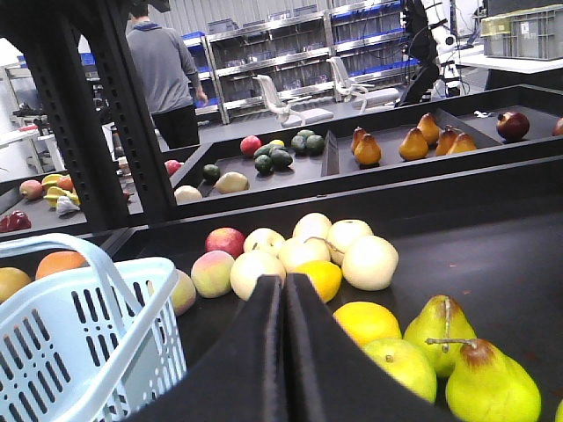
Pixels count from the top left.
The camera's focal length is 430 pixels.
Q: How far is pixel (164, 240) located from pixel (488, 250)? [inches] Round it. Format: JSON
A: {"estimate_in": 24}
Q: Depth reading at pixel (353, 163)? [inches] Round it. Format: JSON
A: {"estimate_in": 51}
Q: Give me the range from the camera to pixel (552, 379). [inches] Round it. Format: JSON
A: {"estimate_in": 17}
